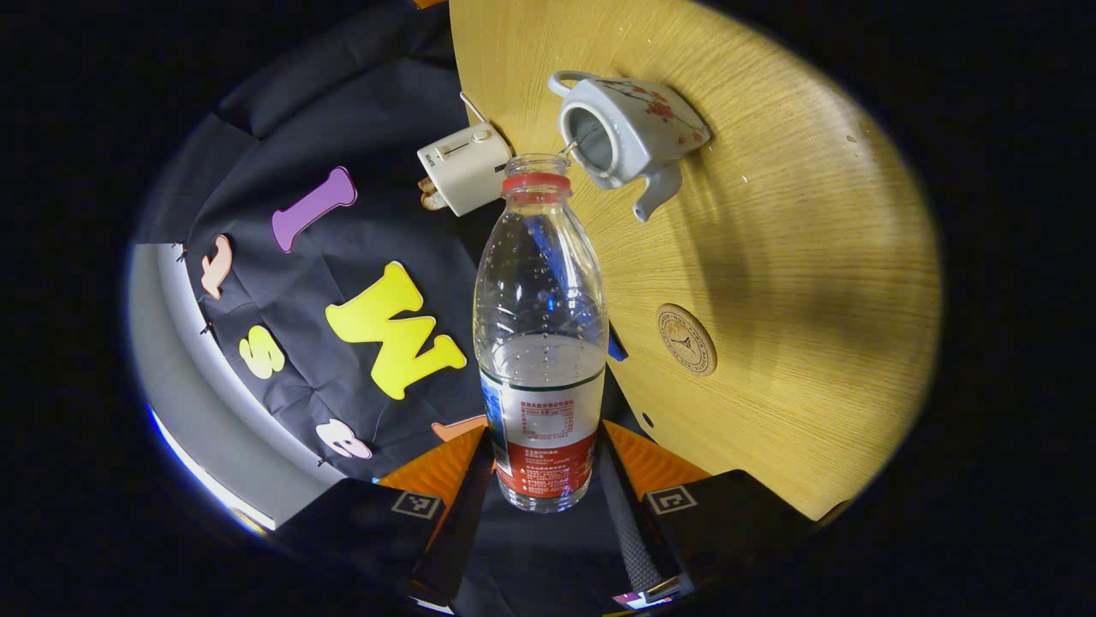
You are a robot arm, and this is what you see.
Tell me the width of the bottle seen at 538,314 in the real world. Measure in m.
0.053 metres
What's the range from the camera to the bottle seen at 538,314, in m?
0.096 metres
